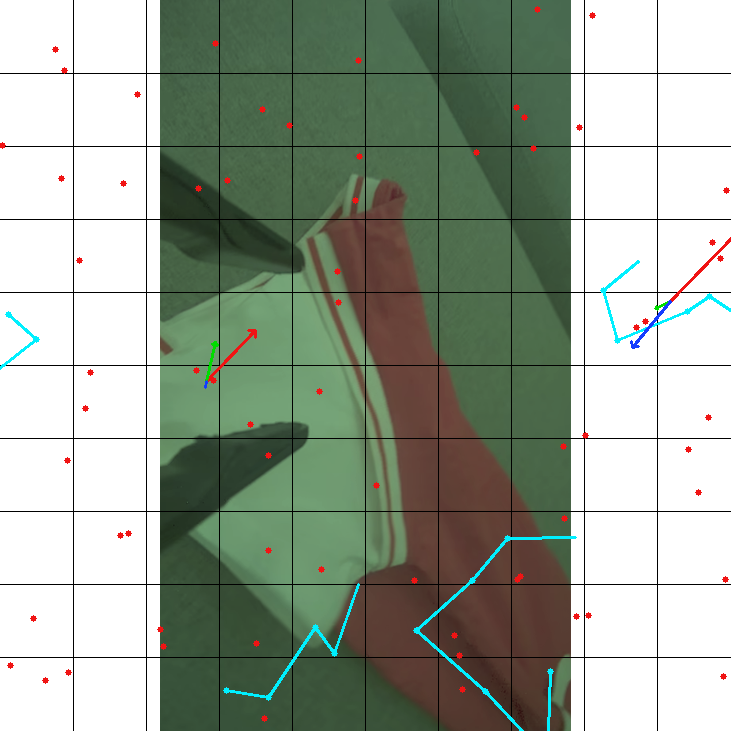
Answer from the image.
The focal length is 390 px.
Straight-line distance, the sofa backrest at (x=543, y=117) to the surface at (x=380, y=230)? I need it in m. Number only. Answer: 0.381
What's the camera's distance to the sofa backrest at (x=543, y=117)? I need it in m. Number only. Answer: 0.429
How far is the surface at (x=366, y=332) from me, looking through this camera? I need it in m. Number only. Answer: 0.186
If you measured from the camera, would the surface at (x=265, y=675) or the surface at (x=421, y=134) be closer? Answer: surface at (x=265, y=675)
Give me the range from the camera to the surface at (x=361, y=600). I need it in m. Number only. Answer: 0.198
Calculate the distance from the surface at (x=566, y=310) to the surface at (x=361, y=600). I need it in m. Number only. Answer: 0.458
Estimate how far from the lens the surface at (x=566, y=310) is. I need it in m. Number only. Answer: 0.523
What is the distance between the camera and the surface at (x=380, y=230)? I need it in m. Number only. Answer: 0.178
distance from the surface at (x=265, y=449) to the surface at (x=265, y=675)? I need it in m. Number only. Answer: 0.165
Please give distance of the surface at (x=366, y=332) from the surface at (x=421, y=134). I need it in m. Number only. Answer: 0.179
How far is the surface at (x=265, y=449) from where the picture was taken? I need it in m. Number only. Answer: 0.086
